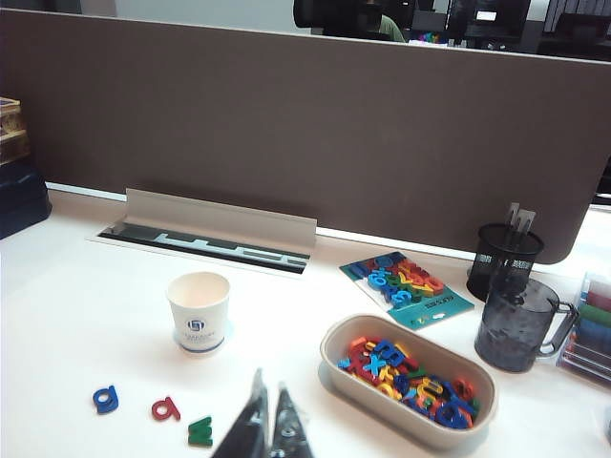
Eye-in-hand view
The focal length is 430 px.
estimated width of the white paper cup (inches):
2.4
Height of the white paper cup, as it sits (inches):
3.3
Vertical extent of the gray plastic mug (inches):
3.8
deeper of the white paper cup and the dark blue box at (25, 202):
dark blue box
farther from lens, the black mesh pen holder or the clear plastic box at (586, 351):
black mesh pen holder
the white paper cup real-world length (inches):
3.7
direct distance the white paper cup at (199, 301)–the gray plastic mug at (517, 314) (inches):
14.9
